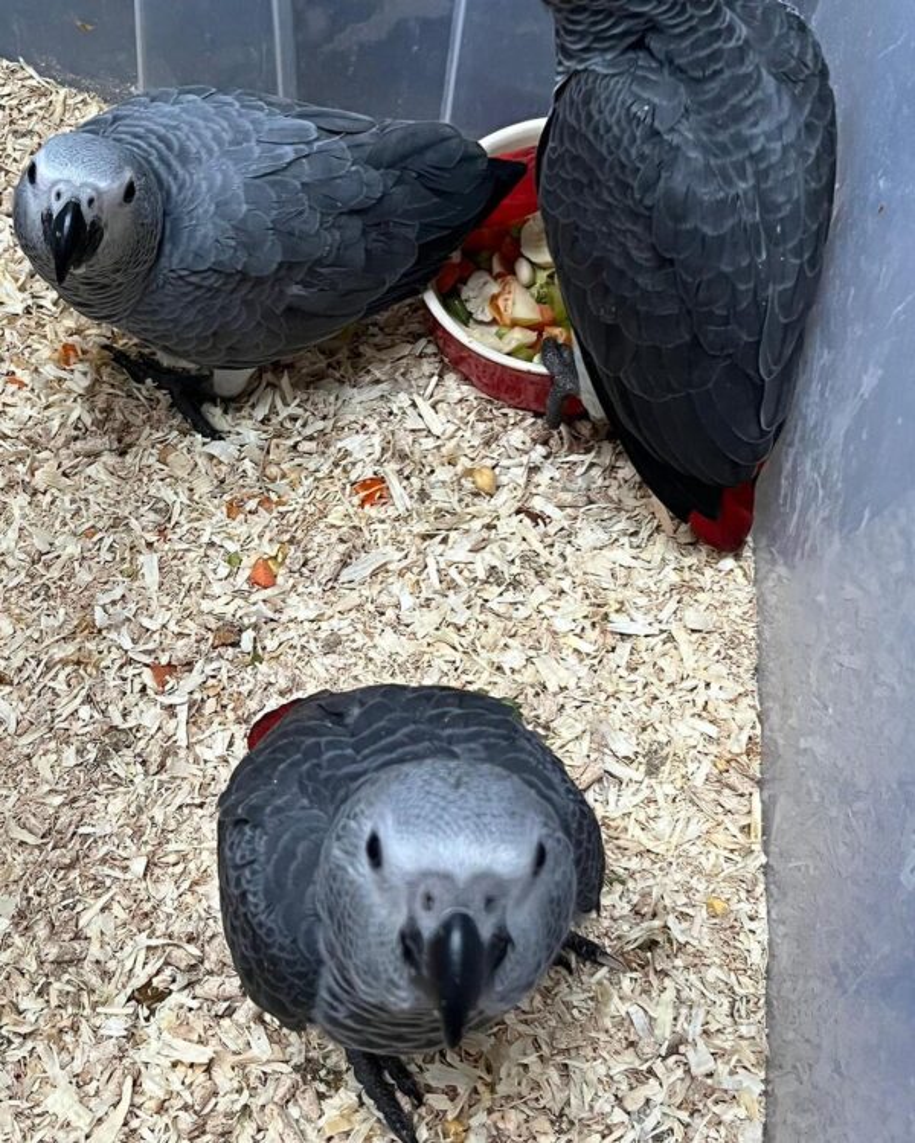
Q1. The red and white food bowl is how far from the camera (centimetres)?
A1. Looks like 92.7 cm.

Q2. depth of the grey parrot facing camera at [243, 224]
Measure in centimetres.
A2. Somewhere near 85.3 cm.

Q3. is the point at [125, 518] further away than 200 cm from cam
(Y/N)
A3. N

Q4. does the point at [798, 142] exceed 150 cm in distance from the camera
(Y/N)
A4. N

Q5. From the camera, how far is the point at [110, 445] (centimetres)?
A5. I'd estimate 92.8 cm.

